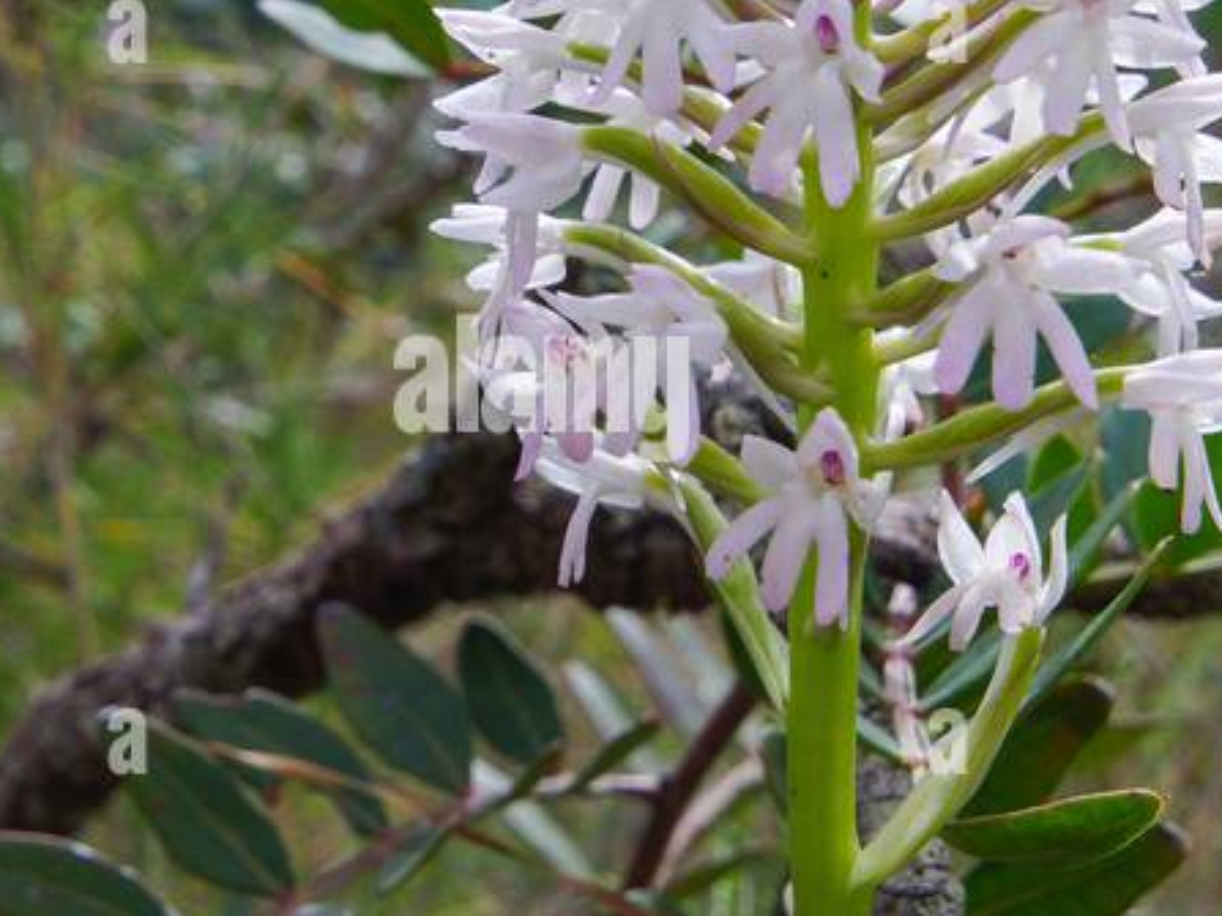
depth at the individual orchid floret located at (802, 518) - 24.8 cm
